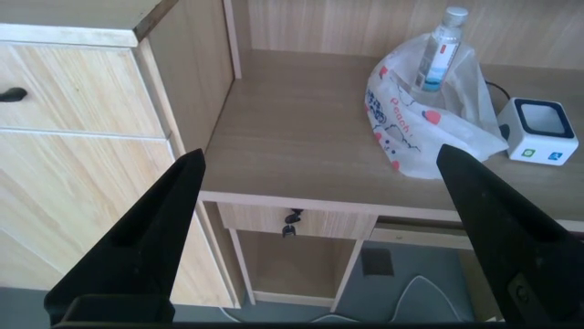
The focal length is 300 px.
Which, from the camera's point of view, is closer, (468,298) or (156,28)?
(156,28)

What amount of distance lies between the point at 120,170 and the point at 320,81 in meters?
0.43

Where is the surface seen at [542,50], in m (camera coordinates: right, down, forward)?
(0.572, -0.281, 0.690)

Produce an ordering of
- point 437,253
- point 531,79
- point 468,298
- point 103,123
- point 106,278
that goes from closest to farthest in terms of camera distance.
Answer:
point 106,278 < point 103,123 < point 531,79 < point 468,298 < point 437,253

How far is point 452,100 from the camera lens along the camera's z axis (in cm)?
58.2

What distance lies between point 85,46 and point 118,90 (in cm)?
5.4

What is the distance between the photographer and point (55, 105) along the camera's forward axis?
36.9 centimetres

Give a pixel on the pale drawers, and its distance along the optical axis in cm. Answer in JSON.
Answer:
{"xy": [73, 91], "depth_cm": 35.2}

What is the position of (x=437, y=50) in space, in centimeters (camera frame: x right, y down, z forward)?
(25.8, -21.8, 53.6)

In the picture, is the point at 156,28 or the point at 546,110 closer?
the point at 156,28

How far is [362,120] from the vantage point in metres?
0.59

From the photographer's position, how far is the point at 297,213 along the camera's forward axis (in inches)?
19.97

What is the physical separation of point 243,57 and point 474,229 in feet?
2.11

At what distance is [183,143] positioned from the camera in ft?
1.42

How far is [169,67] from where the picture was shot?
371mm

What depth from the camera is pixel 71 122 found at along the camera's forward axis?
389 mm

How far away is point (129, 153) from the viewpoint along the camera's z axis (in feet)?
1.40

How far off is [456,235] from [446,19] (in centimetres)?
37.1
